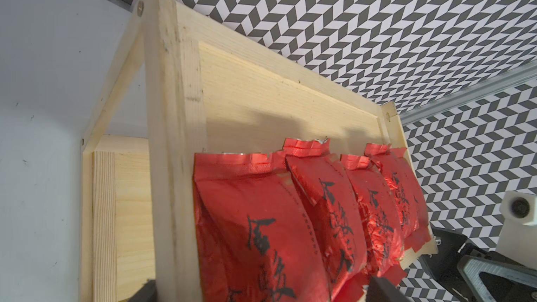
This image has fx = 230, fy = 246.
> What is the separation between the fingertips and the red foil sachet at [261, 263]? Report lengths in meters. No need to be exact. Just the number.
0.02
